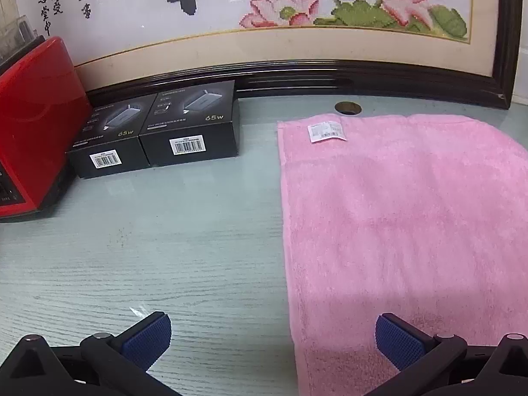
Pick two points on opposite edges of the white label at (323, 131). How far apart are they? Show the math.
True span ≈ 4.0 cm
Opposite edges: (308, 133), (343, 130)
Apparent span = √((343 - 308)² + (133 - 130)²) = 35 px
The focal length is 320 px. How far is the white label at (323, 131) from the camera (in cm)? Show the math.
Distance = focal length × true span / apparent span = 320 × 4.0 / 35 = 36.6 cm
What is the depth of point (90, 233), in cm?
29.9
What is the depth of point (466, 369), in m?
0.085
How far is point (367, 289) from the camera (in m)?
0.234
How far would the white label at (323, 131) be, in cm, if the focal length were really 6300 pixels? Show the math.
Distance = focal length × true span / apparent span = 6300 × 4.0 / 35 = 720.0 cm
